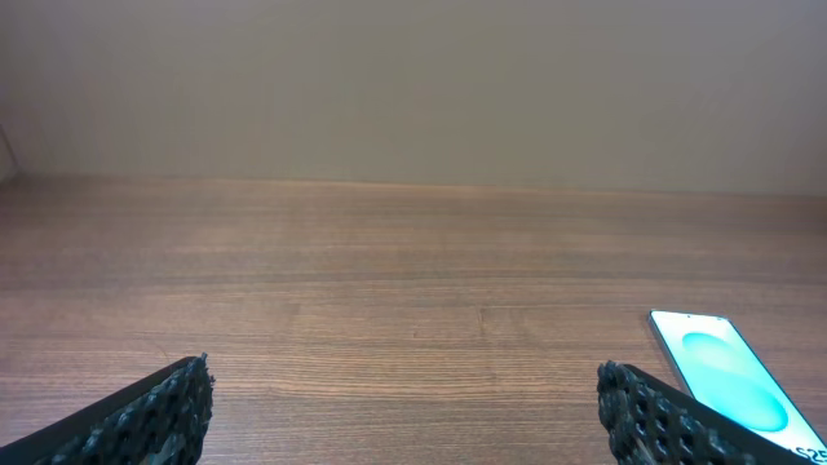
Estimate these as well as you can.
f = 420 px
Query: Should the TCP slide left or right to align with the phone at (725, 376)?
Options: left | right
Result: right
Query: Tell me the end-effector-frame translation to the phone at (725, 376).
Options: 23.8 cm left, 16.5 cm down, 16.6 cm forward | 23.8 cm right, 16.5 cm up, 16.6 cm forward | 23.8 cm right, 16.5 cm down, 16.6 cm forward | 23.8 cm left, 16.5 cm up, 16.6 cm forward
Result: 23.8 cm right, 16.5 cm down, 16.6 cm forward
